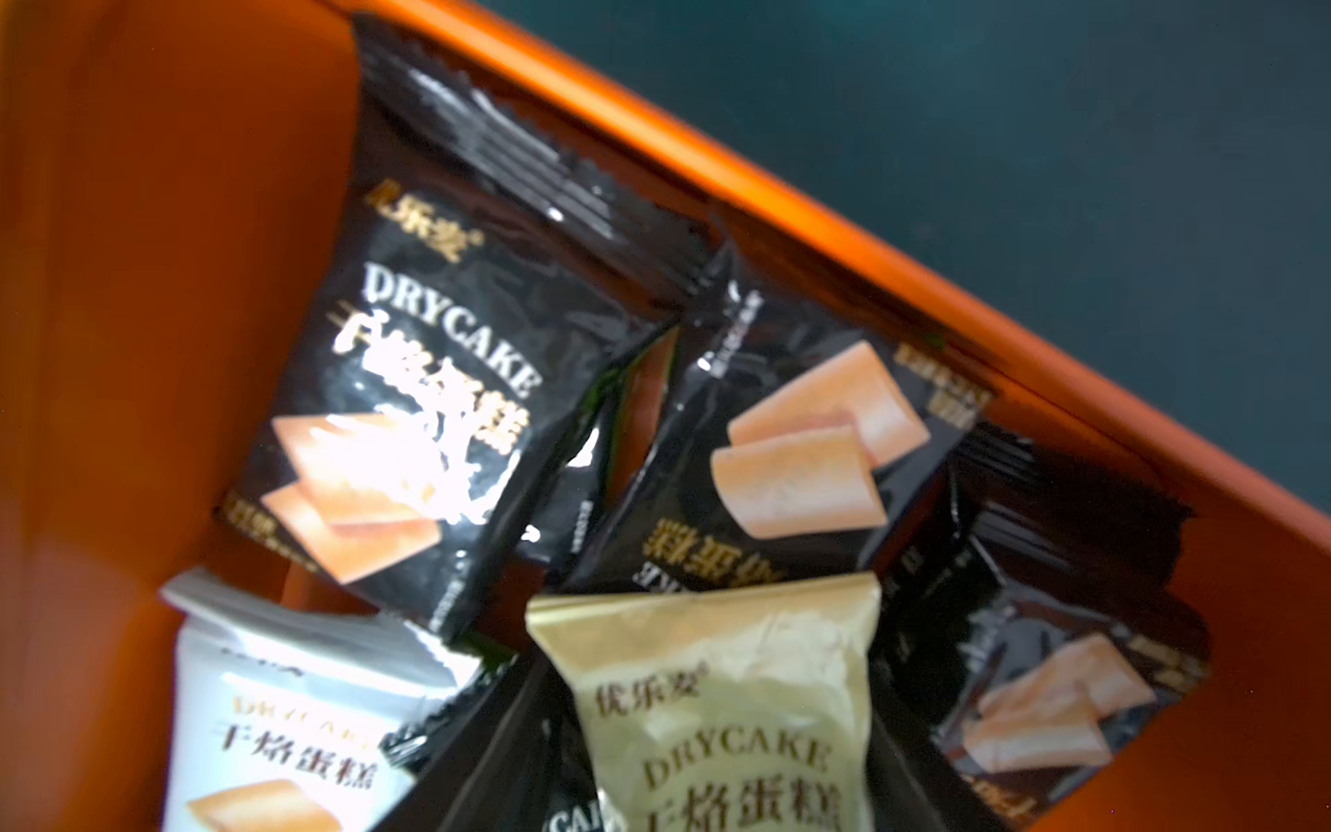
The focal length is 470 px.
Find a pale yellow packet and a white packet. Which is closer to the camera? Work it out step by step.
Pale yellow packet: pixel (718, 686), depth ≈ 6.5 cm
White packet: pixel (293, 686), depth ≈ 8.5 cm
Compare the depths: 6.5 < 8.5
Closer: pale yellow packet
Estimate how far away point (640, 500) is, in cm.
7.3
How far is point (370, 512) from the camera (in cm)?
7.2
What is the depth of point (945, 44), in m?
0.089
